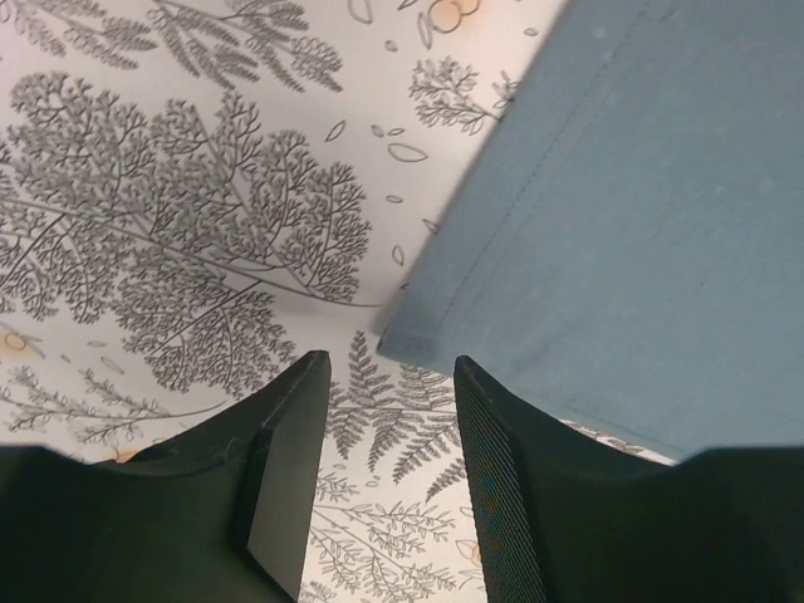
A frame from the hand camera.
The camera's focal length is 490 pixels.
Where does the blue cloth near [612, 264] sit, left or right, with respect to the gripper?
right
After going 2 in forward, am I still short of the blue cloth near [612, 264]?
nope
